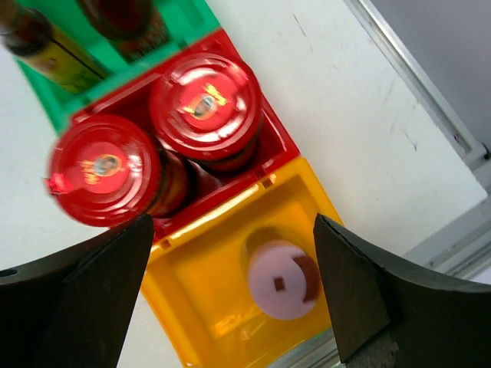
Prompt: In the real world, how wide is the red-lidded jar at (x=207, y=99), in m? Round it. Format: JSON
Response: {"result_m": 0.07}

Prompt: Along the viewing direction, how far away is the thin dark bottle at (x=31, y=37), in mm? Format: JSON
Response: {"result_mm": 207}

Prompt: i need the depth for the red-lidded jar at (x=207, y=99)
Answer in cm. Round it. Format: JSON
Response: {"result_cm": 17}

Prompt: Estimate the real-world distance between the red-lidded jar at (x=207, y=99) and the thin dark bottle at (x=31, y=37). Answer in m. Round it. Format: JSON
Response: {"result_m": 0.14}

